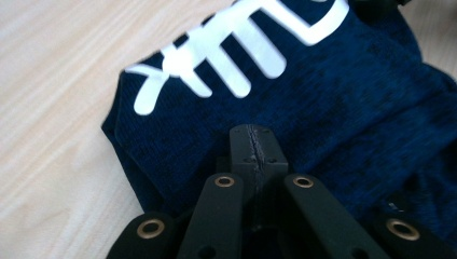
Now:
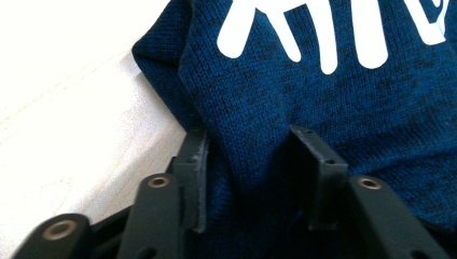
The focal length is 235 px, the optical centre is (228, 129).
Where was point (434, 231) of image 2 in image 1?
on the gripper
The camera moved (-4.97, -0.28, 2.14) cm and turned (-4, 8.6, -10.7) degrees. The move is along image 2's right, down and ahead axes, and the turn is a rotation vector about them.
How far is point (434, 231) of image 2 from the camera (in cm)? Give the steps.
In image 1: it moves with the camera, so can't triangulate
Depth by eye ≈ 6.0 cm
